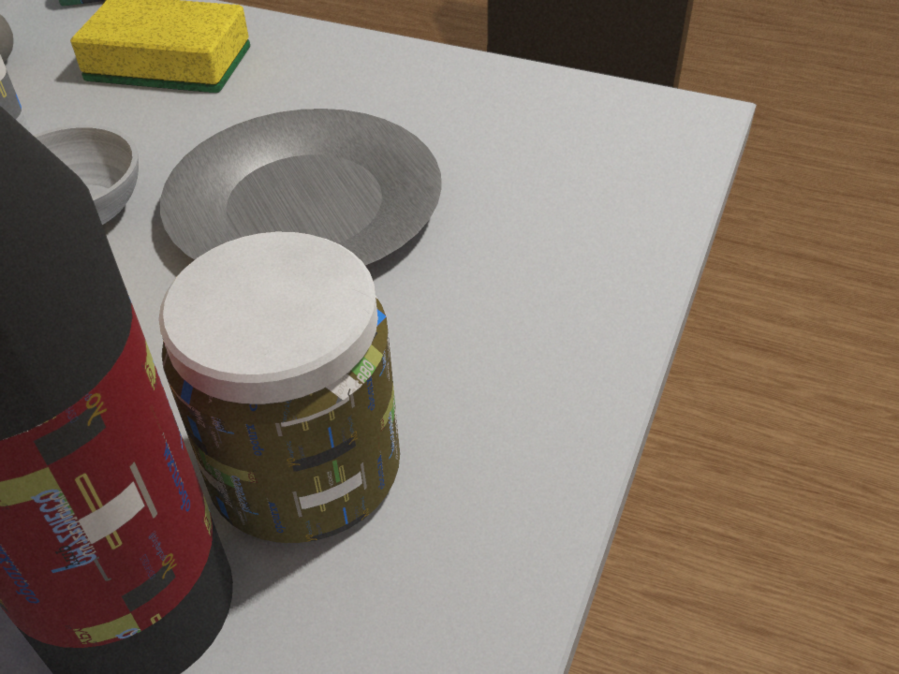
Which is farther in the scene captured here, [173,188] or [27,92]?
[27,92]

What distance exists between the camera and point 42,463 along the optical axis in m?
0.244

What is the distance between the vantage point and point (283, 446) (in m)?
0.329

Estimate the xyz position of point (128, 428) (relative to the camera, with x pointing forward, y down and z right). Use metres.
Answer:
(0.263, 0.026, -0.091)

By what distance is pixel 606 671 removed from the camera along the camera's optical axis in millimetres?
1080

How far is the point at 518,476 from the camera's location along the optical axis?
0.403m

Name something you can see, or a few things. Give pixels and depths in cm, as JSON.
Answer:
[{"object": "sponge", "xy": [162, 44], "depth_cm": 60.5}]

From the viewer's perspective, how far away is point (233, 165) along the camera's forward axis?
1.806ft

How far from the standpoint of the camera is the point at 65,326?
227 mm

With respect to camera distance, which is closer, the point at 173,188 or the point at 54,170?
the point at 54,170

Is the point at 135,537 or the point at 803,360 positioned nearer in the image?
the point at 135,537

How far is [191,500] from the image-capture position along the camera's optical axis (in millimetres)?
313

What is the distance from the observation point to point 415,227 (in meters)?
0.499

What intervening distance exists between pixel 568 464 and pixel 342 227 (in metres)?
0.195

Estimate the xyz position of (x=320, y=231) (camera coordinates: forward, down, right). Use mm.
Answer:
(513, -58, -71)

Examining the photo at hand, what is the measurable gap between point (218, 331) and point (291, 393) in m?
0.035

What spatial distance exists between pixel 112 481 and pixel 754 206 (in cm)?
156.6

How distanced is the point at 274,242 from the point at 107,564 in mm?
133
